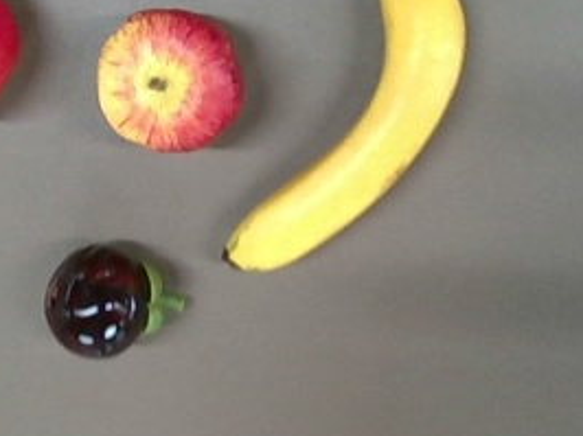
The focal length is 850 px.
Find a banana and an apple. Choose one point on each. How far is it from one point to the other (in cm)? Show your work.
Banana: at (421, 12), depth ≈ 40.4 cm
Apple: at (167, 66), depth ≈ 39.5 cm
Gap across the image ≈ 12.4 cm
Depth gap = 40.4 - 39.5 = 0.9 cm
Straight-line distance = √(gap across the image² + depth gap²) = √(12.4² + 0.9²) = 12.4 cm
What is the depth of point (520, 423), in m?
0.50
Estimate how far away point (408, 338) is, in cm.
48.8
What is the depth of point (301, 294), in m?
0.49
